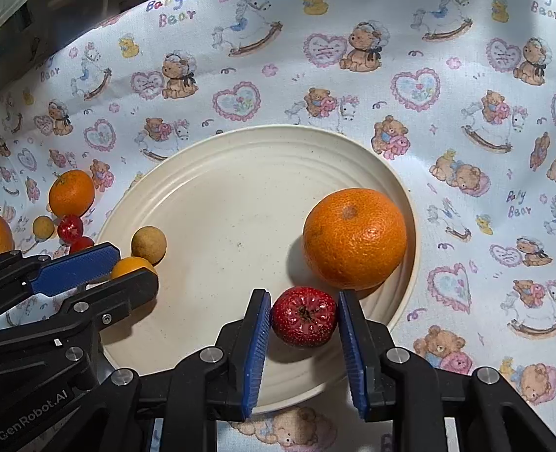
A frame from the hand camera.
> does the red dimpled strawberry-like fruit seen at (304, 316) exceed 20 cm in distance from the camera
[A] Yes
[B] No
[B] No
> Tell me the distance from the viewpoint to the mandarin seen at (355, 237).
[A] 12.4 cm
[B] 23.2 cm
[A] 12.4 cm
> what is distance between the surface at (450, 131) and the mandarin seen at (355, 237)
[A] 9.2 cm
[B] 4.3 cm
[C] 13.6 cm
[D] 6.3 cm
[C] 13.6 cm
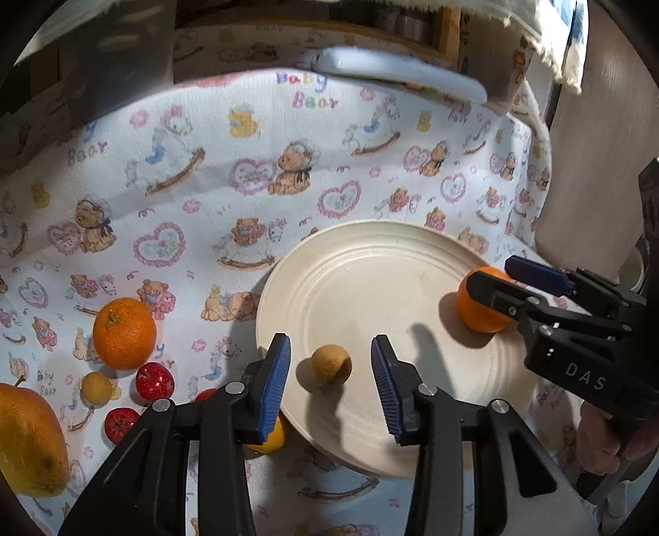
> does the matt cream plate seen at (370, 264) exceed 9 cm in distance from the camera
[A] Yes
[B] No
[A] Yes
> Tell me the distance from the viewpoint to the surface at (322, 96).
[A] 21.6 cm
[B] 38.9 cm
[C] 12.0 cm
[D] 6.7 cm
[C] 12.0 cm
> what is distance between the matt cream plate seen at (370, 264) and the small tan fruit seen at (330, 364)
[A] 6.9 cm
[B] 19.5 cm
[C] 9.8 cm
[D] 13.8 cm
[C] 9.8 cm
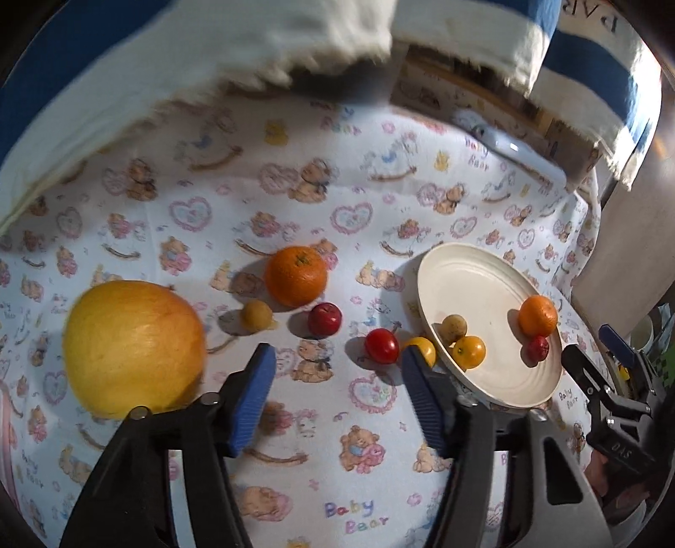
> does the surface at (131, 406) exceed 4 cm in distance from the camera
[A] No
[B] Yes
[B] Yes
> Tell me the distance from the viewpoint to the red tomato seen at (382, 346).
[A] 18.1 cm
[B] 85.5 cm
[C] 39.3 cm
[A] 18.1 cm
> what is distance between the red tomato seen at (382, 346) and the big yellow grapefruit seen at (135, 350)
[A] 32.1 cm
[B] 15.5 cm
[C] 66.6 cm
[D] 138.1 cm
[B] 15.5 cm
